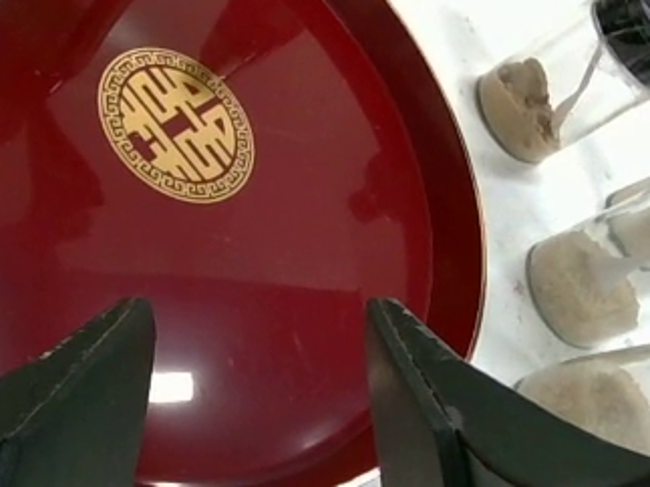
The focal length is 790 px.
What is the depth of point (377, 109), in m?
0.397
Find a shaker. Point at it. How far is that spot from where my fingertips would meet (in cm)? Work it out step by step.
Where the fingertips would meet: pixel (256, 316), depth ≈ 14.9 cm
Shaker: pixel (628, 41), depth ≈ 40.0 cm
Ahead = object depth - fingertip depth = 40.0 - 14.9 = 25.1 cm
Right of the fingertips ≈ 18.3 cm
Down from the fingertips ≈ -11.2 cm
Distance = sqrt(ahead^2 + right^2 + down^2) = sqrt(25.1^2 + 18.3^2 + (-11.2)^2) = 33.0 cm
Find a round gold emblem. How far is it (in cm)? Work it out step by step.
Position in the image: (172, 121)
Opposite edges: (113, 61), (239, 188)
Apparent size = sqrt((239 - 113)^2 + (188 - 61)^2) = 179 px
Physical size ≈ 7.0 cm
Depth = focal length * physical size / apparent size = 790 * 7.0 / 179 = 30.9 cm
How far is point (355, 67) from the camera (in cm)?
40.1
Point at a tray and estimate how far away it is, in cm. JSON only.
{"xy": [17, 127], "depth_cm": 26.6}
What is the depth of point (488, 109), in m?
0.461
